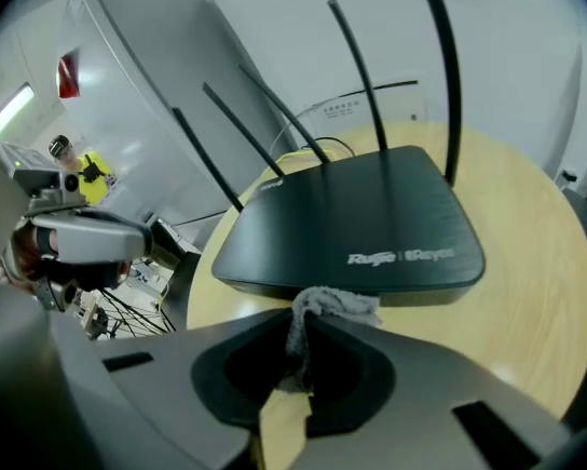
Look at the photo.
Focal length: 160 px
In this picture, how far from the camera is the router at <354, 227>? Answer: The camera is separated from the router at <354, 227> by 5.0 inches.
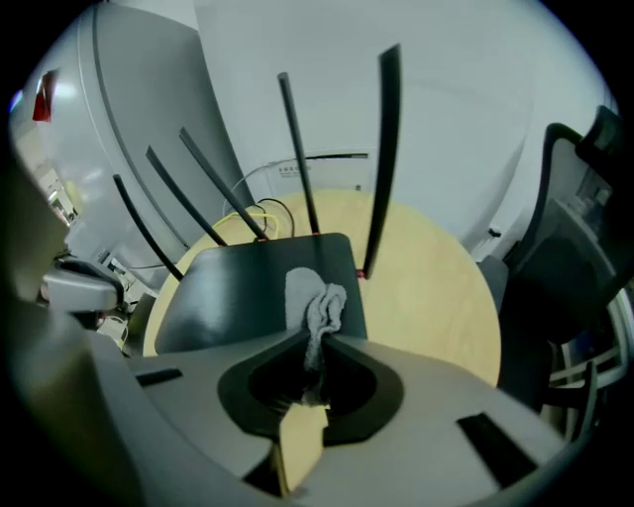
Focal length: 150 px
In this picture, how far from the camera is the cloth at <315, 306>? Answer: The camera is separated from the cloth at <315, 306> by 4.7 inches.
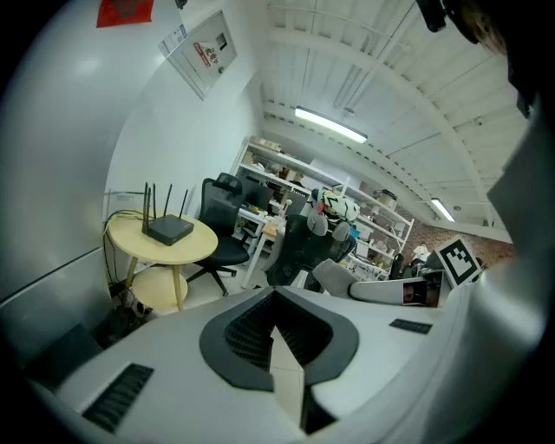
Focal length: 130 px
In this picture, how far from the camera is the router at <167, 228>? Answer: The camera is separated from the router at <167, 228> by 20.5 inches.
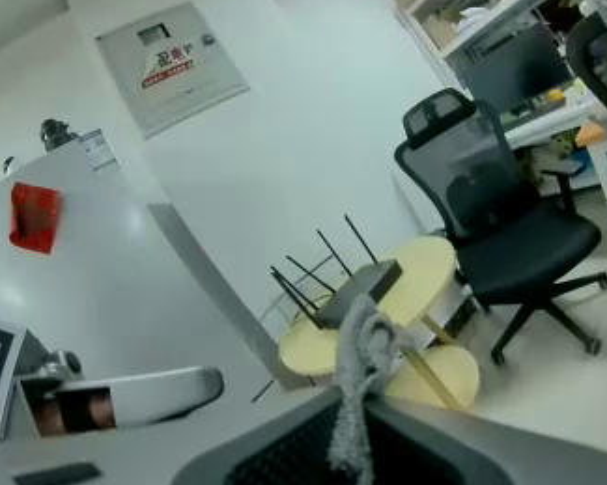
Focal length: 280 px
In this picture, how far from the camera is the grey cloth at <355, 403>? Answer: The camera is separated from the grey cloth at <355, 403> by 3.8 inches.
